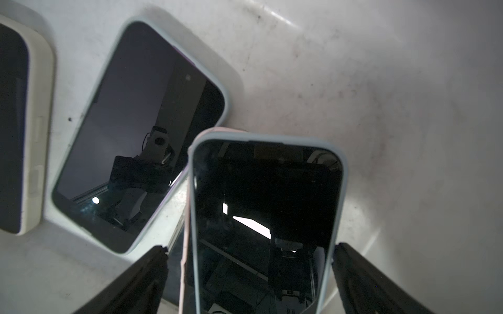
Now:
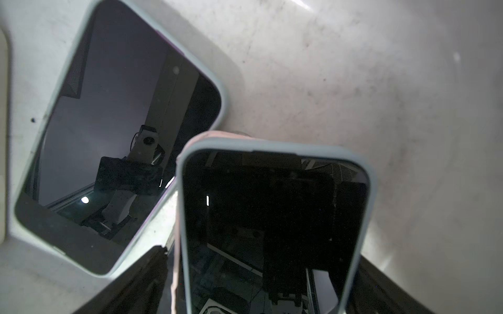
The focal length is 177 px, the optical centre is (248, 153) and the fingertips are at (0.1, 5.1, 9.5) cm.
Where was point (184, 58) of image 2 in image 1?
[194, 68]
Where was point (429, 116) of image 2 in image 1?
[403, 116]
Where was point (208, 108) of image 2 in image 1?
[213, 108]
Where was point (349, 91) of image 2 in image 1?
[333, 94]
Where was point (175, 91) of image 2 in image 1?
[187, 95]
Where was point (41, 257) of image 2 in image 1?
[69, 239]
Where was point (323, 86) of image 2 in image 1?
[311, 90]
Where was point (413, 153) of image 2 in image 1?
[391, 148]
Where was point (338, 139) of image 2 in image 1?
[325, 136]
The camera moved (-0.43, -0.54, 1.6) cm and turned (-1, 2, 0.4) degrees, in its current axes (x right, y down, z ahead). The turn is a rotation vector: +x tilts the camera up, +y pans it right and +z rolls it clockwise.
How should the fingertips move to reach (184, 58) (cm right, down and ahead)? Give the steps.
In image 1: (194, 68)
Lens distortion: small
With the camera's turn undone = (194, 68) rotated by (1, -2, -0.4) degrees = (186, 64)
Disparity in y = 64 - 58 = 6 px, too small to triangulate
Depth ≈ 8.6 cm
Right of the camera ≈ -3.1 cm
Down from the camera ≈ -4.3 cm
Offset = (right, down, depth) - fingertips = (-3.1, -4.3, 8.6) - (0.1, 5.1, 9.5) = (-3.2, -9.4, -0.9) cm
Between the fingers? no
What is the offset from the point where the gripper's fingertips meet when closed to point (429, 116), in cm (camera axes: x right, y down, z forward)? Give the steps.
In image 1: (403, 116)
Lens distortion: small
With the camera's turn undone = (403, 116) rotated by (1, -2, -0.4) degrees = (393, 113)
Disparity in x = 393 - 429 = -36 px
Pixels from centre = 393 - 248 = 145 px
Depth = (focal length * move right - pixels from centre * move ahead) / disparity = (177 * (-0.43) - 145 * 1.6) / (-36) = (-76.11 - 232) / (-36) = -308.11 / (-36) = 8.6 cm
Right of the camera = (x - centre x) * depth / focal length = (429 - 248) * 8.6 / 177 = 8.8 cm
Down from the camera = (y - centre y) * depth / focal length = (116 - 153) * 8.6 / 177 = -1.8 cm
Offset = (right, down, depth) - fingertips = (8.8, -1.8, 8.6) - (0.1, 5.1, 9.5) = (8.7, -6.9, -0.9) cm
Between the fingers? no
